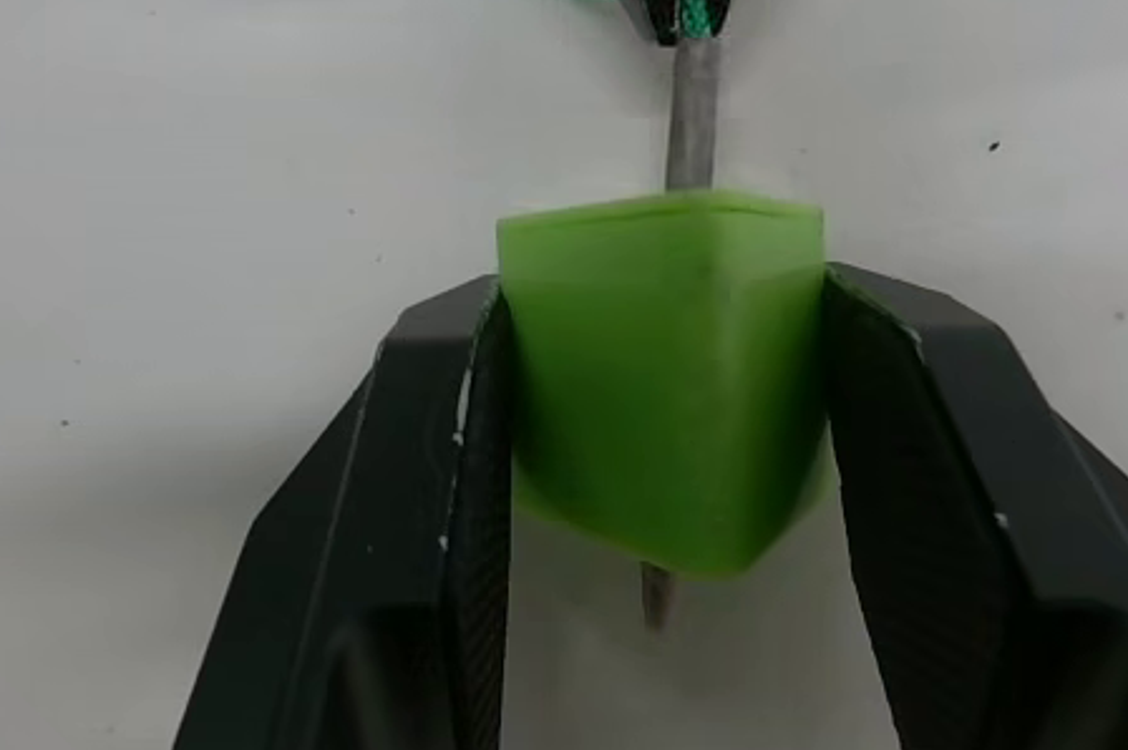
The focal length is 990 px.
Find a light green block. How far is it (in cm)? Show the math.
Pixel: (665, 313)
Endpoints: (661, 197), (665, 565)
Size in pixels = sqrt((665 - 661)**2 + (565 - 197)**2) = 368 px
Real size ~ 3.2 cm
Depth = focal length * real size / size in pixels = 990 * 3.2 / 368 = 8.6 cm
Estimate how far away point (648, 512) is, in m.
0.085
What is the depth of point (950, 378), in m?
0.069
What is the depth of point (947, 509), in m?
0.064
